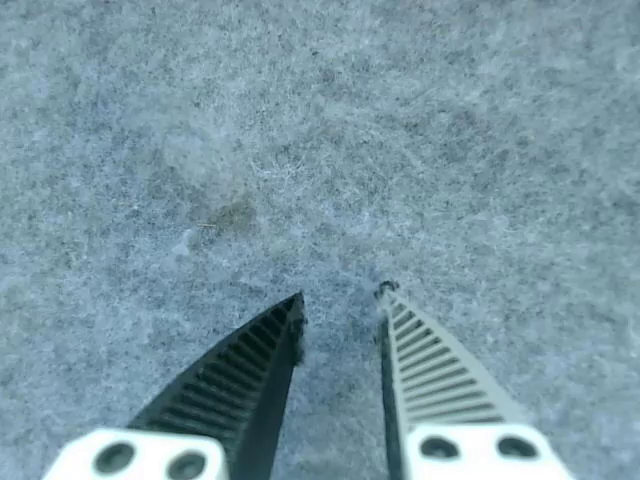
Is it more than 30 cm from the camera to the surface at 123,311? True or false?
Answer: False
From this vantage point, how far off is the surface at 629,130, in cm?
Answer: 12.0 cm.
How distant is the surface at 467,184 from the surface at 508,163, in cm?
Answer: I'd say 1.2 cm.
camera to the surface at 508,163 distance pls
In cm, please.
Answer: The depth is 12.5 cm.
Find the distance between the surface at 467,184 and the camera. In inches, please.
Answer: Approximately 5.0 in.
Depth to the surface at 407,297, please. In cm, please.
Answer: I'd estimate 12.8 cm.
